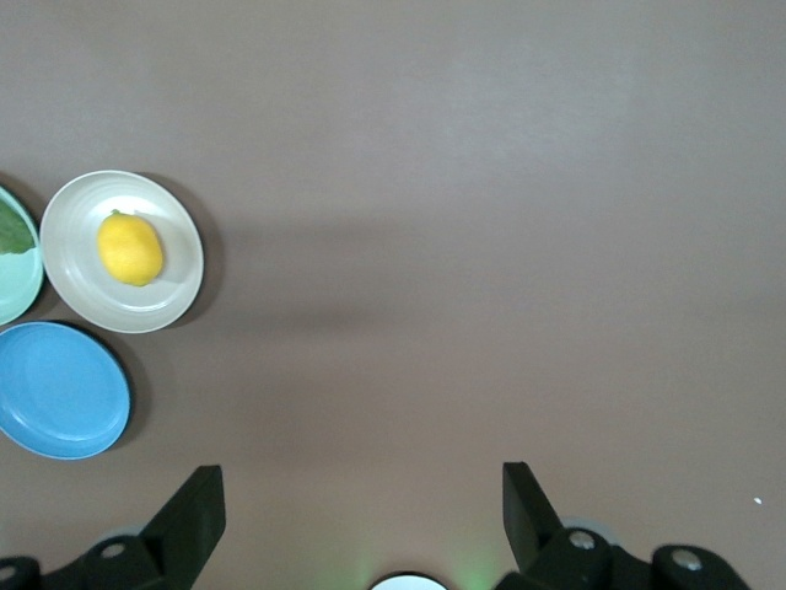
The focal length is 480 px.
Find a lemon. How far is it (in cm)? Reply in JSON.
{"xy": [129, 246], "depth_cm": 51.4}
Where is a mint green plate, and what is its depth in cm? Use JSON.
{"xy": [20, 269], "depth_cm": 57.6}
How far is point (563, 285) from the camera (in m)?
0.570
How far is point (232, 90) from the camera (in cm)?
53.4
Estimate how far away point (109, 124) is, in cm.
55.1
